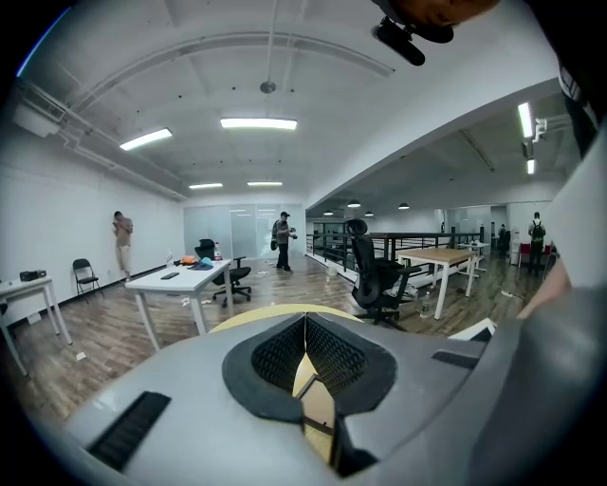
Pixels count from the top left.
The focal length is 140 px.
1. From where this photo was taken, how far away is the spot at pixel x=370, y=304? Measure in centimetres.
117.5 centimetres or so.
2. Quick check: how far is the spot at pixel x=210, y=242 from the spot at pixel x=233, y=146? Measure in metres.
Roughly 3.141 metres.
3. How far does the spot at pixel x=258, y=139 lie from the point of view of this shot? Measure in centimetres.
About 334.8 centimetres from the camera.
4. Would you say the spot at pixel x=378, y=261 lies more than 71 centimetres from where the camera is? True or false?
True
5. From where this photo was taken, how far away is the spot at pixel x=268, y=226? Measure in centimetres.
I'd say 602.1 centimetres.
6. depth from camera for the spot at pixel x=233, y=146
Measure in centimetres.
Around 354.7 centimetres.
